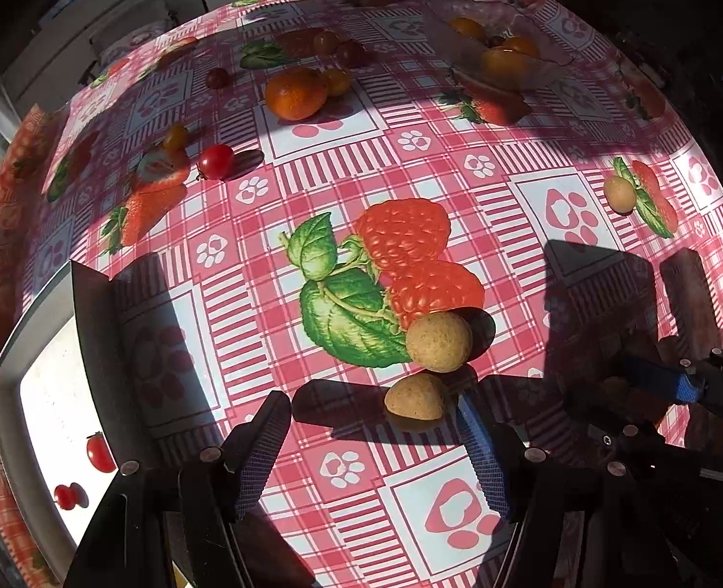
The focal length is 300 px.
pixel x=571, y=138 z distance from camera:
0.167 m
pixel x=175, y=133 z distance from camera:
0.154 m
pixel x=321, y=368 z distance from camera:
0.127 m
